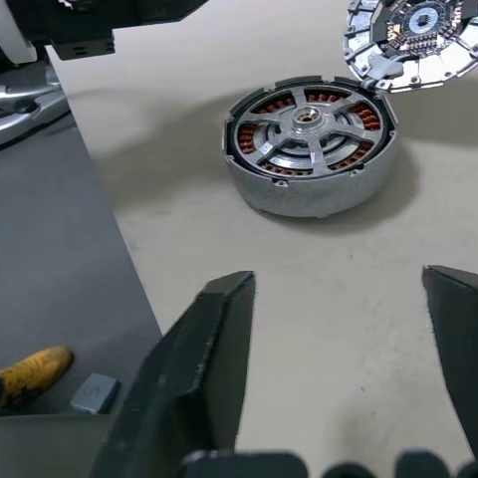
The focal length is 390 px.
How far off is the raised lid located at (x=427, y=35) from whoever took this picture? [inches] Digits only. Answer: 7.8
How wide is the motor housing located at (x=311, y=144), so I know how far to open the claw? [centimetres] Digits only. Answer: 8.6
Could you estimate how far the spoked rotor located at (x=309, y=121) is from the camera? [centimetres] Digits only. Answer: 19.6
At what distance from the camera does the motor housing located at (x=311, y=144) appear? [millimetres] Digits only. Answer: 189
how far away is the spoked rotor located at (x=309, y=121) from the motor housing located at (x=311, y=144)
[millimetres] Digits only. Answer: 15
